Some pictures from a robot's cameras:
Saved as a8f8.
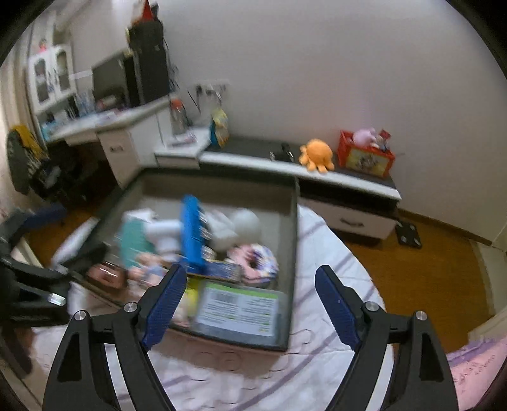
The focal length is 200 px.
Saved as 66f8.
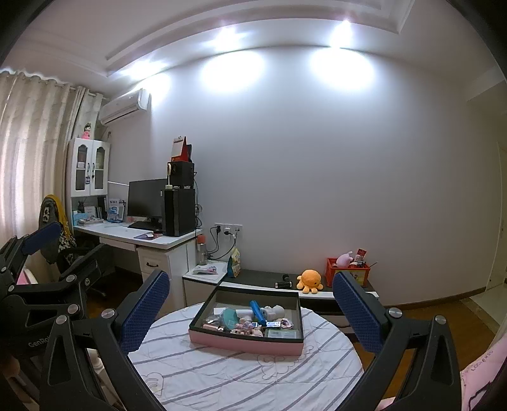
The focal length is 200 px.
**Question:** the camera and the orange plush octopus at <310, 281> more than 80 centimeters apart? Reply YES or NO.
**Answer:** YES.

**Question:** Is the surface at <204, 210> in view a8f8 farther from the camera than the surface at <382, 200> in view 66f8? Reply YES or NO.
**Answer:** NO.

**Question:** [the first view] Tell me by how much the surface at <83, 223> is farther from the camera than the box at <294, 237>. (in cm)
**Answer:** Approximately 99.7 centimeters.

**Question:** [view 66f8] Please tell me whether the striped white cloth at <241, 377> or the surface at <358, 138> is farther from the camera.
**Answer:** The surface at <358, 138>.

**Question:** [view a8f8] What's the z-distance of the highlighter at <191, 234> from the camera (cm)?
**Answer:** Approximately 20.6 centimeters.

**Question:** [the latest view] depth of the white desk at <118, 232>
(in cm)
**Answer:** Approximately 146.1 centimeters.

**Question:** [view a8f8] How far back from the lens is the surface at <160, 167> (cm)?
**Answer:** Approximately 31.4 centimeters.

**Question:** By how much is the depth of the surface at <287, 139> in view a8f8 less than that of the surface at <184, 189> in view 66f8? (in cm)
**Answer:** 27.4 centimeters.

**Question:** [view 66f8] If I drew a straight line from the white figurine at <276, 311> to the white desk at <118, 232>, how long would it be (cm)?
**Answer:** Approximately 157.4 centimeters.

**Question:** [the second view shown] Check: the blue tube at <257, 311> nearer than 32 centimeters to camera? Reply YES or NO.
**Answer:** NO.

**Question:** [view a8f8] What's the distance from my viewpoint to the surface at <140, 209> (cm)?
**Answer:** Approximately 31.1 centimeters.

